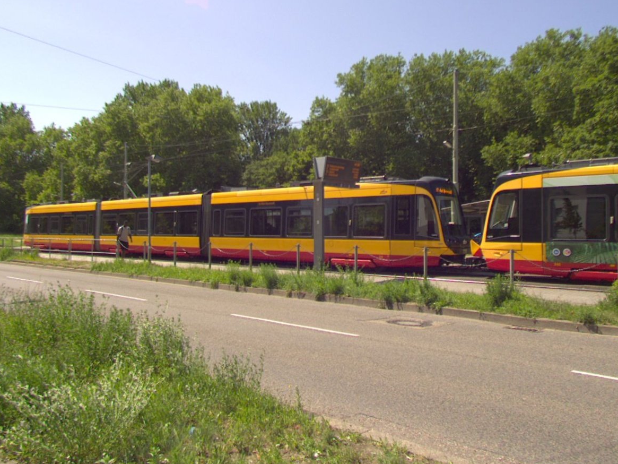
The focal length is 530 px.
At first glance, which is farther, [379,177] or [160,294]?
[379,177]

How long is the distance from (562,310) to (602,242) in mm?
6161

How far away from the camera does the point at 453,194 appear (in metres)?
19.6

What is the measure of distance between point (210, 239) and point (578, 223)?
1645 cm

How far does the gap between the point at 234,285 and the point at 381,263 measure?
6.46m

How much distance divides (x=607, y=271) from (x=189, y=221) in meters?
22.5

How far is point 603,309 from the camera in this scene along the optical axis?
9.50 m

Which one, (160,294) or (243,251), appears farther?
(243,251)

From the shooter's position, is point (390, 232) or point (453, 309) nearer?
point (453, 309)

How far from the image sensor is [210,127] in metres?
79.0

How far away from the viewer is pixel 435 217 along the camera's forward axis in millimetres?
17977

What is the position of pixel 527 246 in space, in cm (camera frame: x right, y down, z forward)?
(648, 42, 1574)

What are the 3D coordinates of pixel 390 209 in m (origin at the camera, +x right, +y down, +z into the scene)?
(2.93, -0.78, 18.99)

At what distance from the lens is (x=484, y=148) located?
5511 centimetres

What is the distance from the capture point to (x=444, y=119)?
61593 mm

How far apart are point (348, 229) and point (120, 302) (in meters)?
10.3

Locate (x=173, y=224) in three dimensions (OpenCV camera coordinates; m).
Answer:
(-8.25, -0.44, 32.07)

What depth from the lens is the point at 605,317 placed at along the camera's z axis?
8897mm

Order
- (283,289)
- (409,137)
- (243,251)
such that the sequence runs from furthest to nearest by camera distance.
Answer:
(409,137) > (243,251) > (283,289)

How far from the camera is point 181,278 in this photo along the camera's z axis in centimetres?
1670

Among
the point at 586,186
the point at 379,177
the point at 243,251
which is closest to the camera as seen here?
the point at 586,186

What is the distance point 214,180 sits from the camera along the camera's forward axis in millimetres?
76763

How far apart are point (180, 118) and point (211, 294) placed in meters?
68.7
